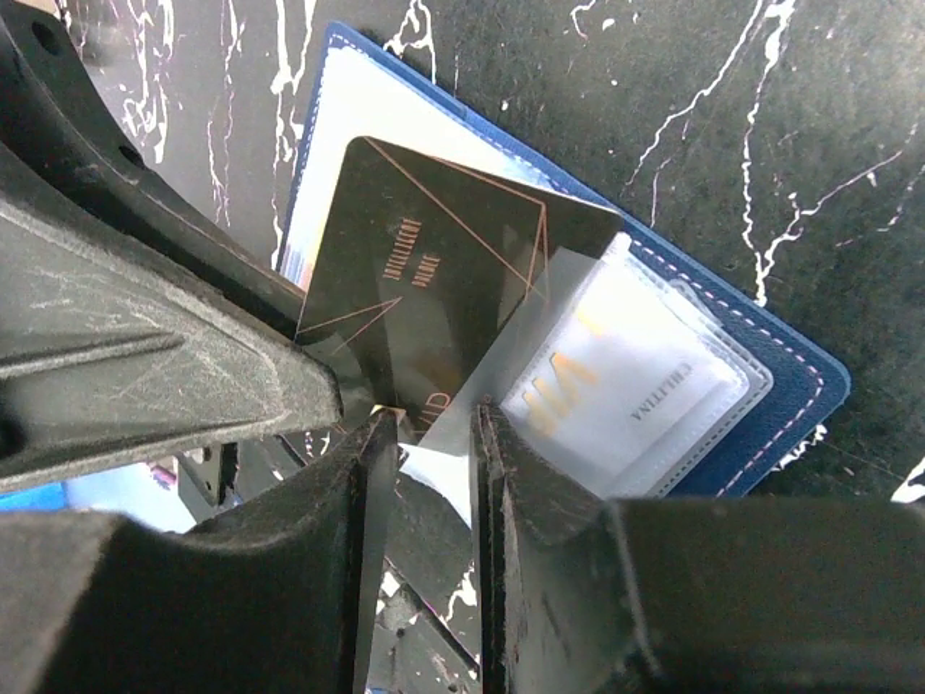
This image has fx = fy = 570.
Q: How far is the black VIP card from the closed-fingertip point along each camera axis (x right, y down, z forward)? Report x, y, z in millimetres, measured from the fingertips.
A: [3, -37, -38]
